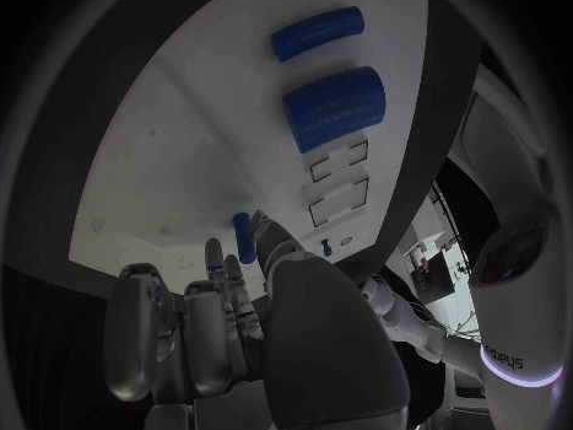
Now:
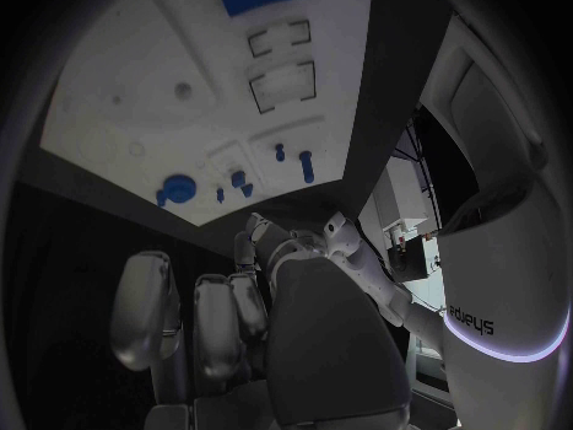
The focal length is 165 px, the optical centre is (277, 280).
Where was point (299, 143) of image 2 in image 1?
[342, 233]
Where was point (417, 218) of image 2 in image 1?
[435, 233]
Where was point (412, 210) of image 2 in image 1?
[428, 225]
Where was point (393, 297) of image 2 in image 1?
[429, 338]
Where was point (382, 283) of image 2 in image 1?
[417, 328]
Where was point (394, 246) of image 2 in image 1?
[416, 268]
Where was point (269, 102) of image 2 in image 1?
[324, 217]
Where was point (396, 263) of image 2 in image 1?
[421, 284]
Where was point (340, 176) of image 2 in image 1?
[373, 242]
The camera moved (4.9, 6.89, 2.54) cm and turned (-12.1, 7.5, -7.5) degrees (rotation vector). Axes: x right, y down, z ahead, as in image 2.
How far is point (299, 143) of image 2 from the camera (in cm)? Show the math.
In image 1: (342, 233)
Lens distortion: too large to triangulate
Depth ≈ 22.1 cm
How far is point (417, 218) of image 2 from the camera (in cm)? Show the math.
In image 1: (435, 233)
Lens distortion: too large to triangulate
Depth ≈ 131.3 cm
